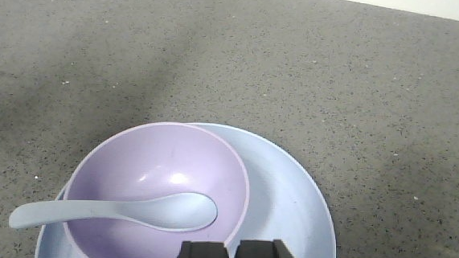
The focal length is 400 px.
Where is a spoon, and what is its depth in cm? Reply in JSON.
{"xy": [182, 212], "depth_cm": 33.9}
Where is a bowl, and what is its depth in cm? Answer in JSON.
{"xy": [153, 160], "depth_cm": 34.6}
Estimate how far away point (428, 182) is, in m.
0.37
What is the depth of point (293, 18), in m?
0.52
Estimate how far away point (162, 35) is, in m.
0.50
